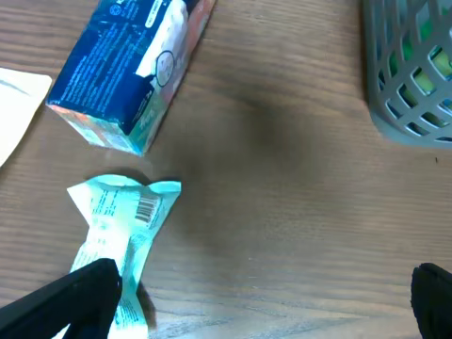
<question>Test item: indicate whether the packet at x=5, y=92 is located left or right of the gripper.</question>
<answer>left</answer>
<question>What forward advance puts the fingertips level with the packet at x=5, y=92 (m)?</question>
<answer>0.180</answer>
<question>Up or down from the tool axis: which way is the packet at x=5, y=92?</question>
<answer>up</answer>
